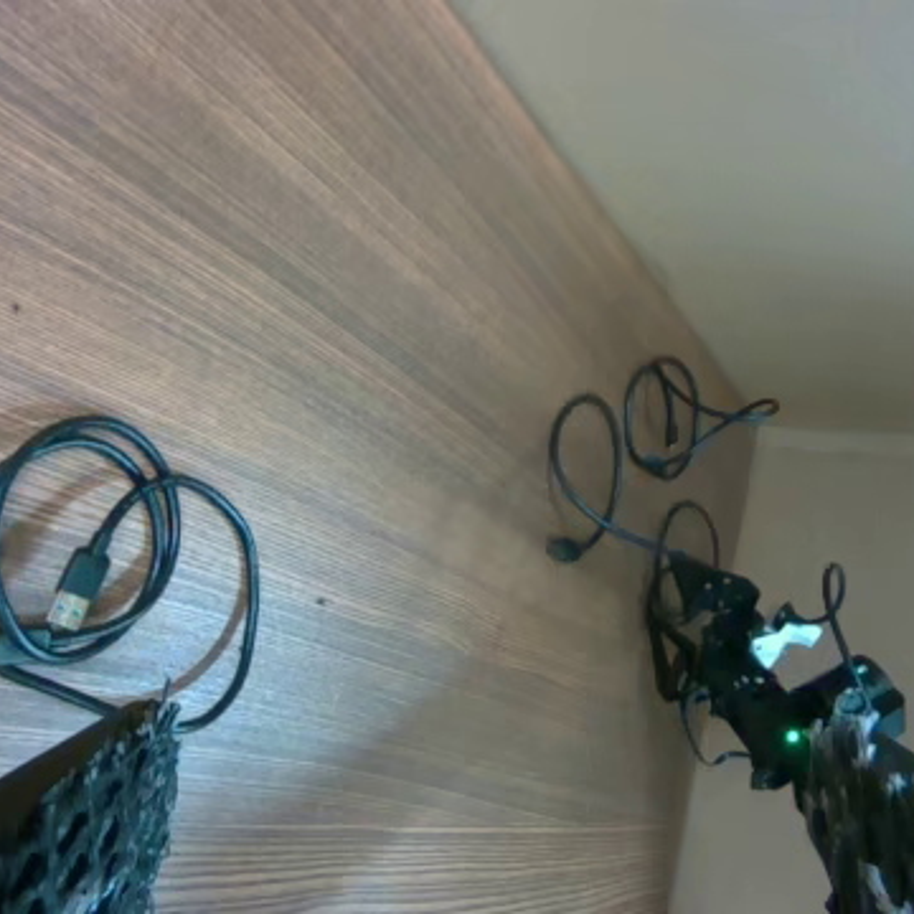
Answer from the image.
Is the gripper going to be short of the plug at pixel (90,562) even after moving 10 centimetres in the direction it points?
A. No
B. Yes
B.
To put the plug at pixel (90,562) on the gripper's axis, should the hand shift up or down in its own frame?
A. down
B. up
A.
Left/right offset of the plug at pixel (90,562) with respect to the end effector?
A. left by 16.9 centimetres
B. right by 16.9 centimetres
A.
